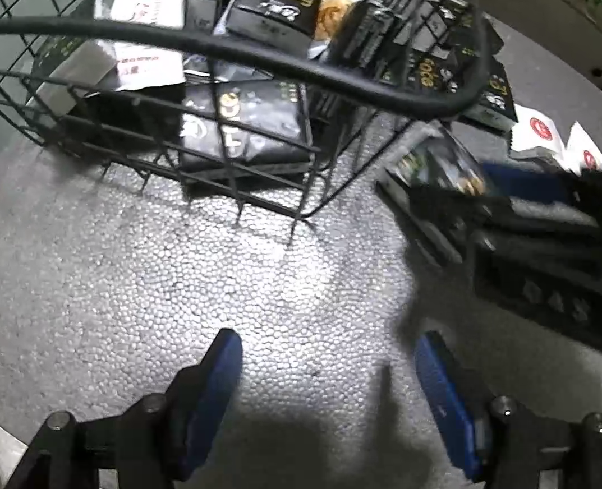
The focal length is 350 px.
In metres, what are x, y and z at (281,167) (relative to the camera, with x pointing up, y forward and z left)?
(0.037, 0.165, 0.010)

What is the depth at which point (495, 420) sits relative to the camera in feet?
0.22

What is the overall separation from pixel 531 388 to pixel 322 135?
194 millimetres

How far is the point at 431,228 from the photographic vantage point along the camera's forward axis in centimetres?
15.6

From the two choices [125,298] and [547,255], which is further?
[125,298]

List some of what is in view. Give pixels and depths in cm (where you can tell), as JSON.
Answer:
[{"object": "black wire basket", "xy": [196, 37]}, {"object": "pack", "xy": [442, 166], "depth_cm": 16.3}]

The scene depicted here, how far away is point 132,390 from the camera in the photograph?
137 mm

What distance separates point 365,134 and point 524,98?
0.551 feet

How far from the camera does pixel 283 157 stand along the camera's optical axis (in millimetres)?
162

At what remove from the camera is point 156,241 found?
0.516 ft

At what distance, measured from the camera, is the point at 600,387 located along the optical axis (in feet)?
0.54

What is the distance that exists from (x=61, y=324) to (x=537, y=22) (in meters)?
1.07

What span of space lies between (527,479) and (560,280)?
0.05 meters

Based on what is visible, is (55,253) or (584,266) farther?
(55,253)

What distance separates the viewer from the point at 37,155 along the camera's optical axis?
15.9cm

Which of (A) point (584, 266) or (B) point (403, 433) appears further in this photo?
(B) point (403, 433)

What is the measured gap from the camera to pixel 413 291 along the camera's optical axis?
16.7 cm

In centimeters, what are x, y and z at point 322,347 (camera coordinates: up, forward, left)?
(-4.7, 15.4, -1.0)
